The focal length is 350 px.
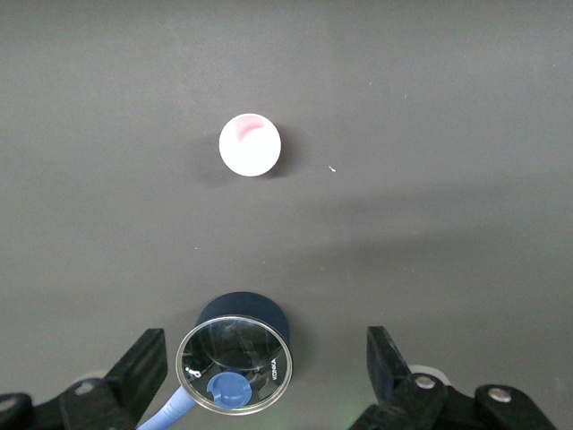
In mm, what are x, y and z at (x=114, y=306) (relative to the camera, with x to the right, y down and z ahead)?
(-295, 148, 580)

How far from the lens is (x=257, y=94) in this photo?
0.490 m

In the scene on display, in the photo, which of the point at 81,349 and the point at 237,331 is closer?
the point at 237,331

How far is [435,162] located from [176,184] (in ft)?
1.278

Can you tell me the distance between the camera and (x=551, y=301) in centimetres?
57.8

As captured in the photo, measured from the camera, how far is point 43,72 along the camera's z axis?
18.93 inches

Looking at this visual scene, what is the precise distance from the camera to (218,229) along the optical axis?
1.783ft

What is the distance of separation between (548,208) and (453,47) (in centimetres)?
28.8

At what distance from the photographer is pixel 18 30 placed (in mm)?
467

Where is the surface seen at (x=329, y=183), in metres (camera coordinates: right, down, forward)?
(0.061, -0.054, 0.524)

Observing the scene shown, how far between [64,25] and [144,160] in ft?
0.662

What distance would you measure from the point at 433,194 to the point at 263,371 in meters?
0.368

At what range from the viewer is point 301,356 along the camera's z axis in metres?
0.606

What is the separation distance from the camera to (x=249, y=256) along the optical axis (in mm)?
556

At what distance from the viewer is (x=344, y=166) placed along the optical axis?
51.7 centimetres

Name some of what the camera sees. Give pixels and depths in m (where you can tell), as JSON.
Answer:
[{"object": "blue saucepan", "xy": [235, 364]}, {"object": "pink cup", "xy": [250, 144], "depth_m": 0.502}]

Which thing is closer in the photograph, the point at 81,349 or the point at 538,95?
the point at 538,95

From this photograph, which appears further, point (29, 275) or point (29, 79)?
point (29, 275)
